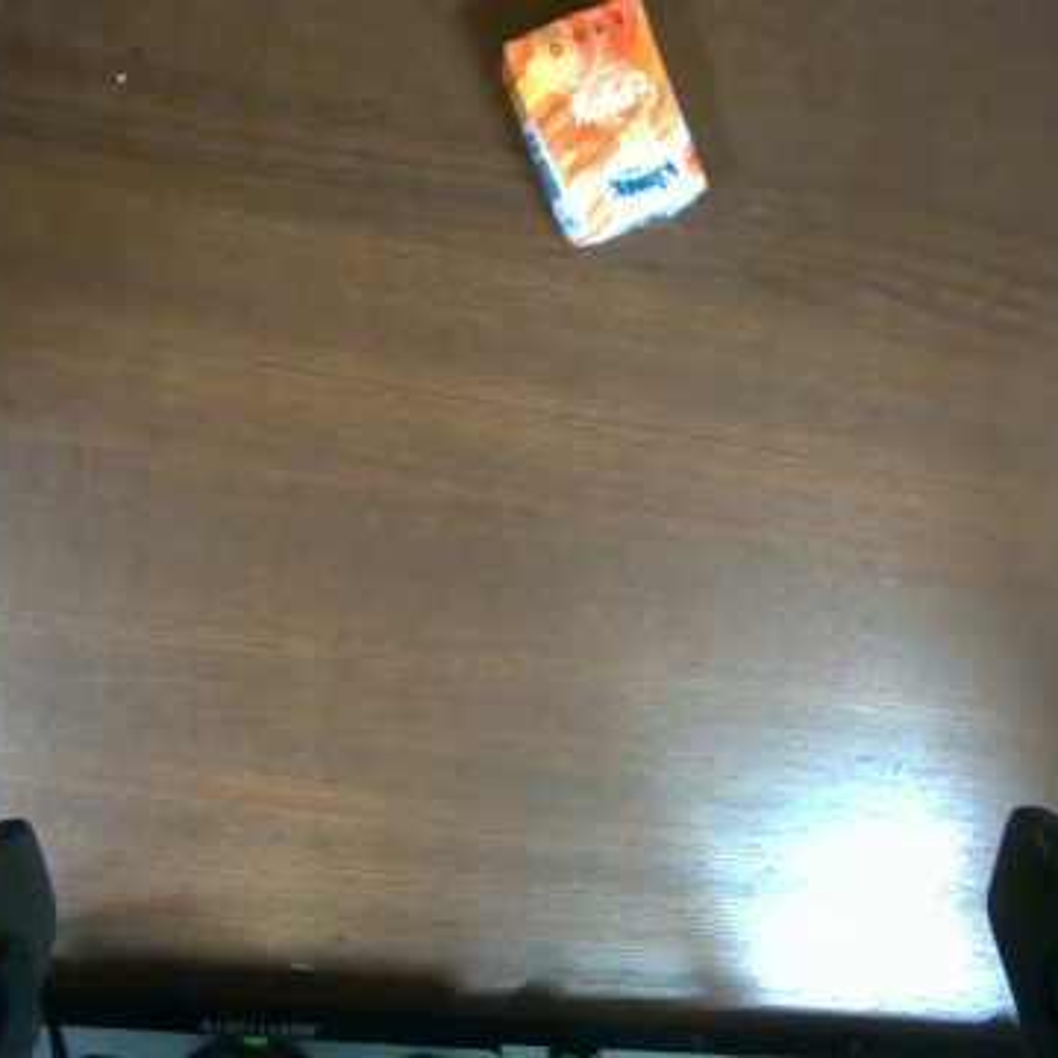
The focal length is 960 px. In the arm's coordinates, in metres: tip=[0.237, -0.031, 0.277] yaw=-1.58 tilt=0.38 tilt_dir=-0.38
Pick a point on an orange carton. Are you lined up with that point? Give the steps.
Orange carton: pixel (589, 83)
Spot straight below the gripper: (419, 541)
Error right in the picture ≈ 0.058 m
Error up in the picture ≈ 0.168 m
Picture right, in the arm's axes = (cos(yaw), sin(yaw)) = (cos(-1.58), sin(-1.58)) = (-0.009, -1.000)
Picture up, in the arm's axes = (-sin(yaw), cos(yaw)) = (1.000, -0.009)
Move = error right × picture right + error up × picture up = 0.058 × (-0.009, -1.000) + 0.168 × (1.000, -0.009) = (0.167, -0.060) m
New position = tip + move = (0.237, -0.031) + (0.167, -0.060) = (0.404, -0.091) m
Length of the move = √(0.167² + (-0.060)²) = 0.177 m
Lined up (within 0.02 m)? 0.177 ≥ 0.02, so no
